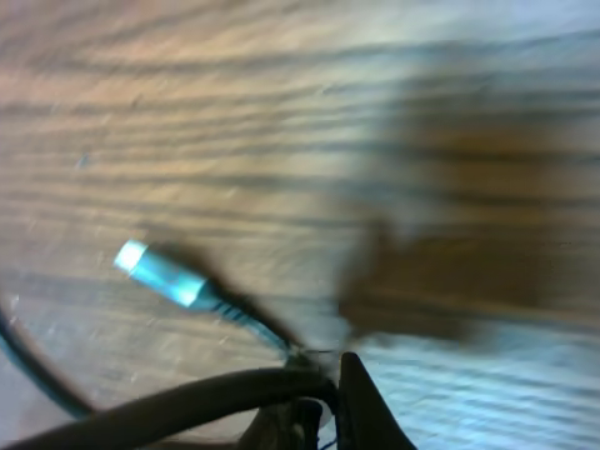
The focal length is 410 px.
What's the 3D distance pixel column 550, row 29 to the silver-tipped plug at column 164, row 275? I need it in centimetres. Round it. 12
Depth comparison between pixel column 336, row 315 and pixel column 404, row 81: which is farther? pixel column 336, row 315
What's the depth of the silver-tipped plug at column 164, row 275 in this frame? I need it in centimetres. Round it. 13
What distance separates pixel column 550, row 29 from the camera? I need it in centimetres. Round it. 8
depth from camera for pixel column 480, row 179
I need it in centimetres. Round it. 9
